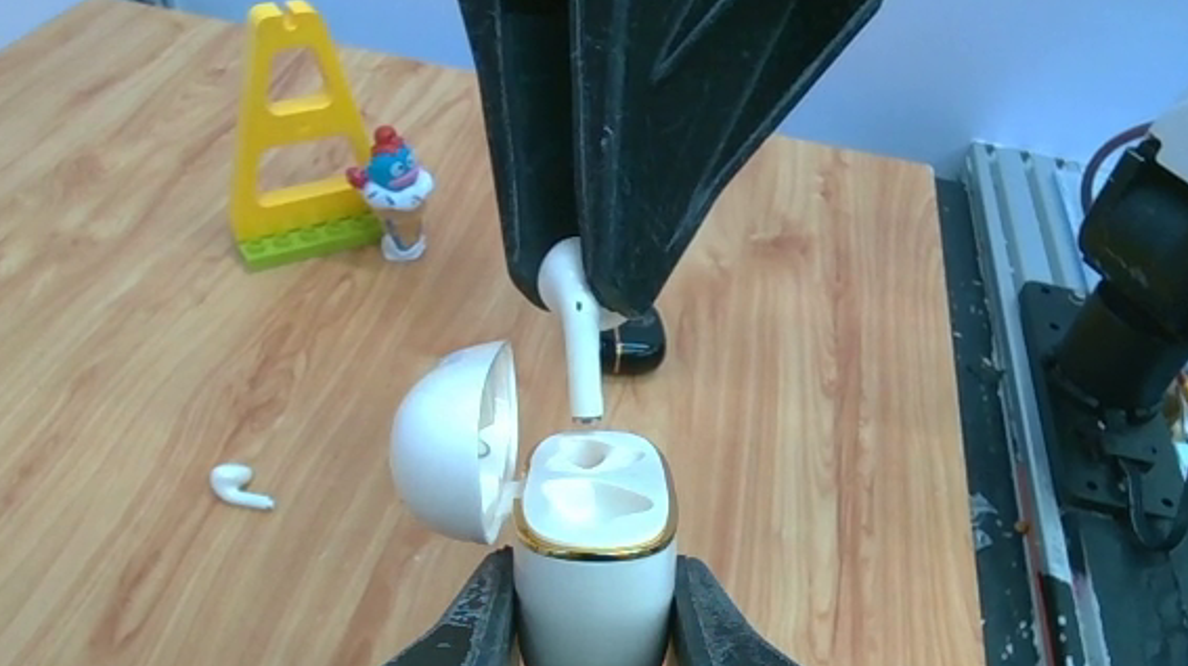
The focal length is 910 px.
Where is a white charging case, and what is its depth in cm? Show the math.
Position in the image: (587, 501)
Endpoints: (446, 357), (662, 659)
Apparent size = √((662 − 446)² + (659 − 357)²) = 371 px
Real size ≈ 5.0 cm
Depth = focal length × real size / apparent size = 910 × 5.0 / 371 = 12.3 cm
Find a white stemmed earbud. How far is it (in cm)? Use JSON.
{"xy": [229, 478], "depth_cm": 41.1}
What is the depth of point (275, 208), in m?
0.525
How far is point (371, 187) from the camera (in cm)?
50.9
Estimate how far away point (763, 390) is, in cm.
50.9
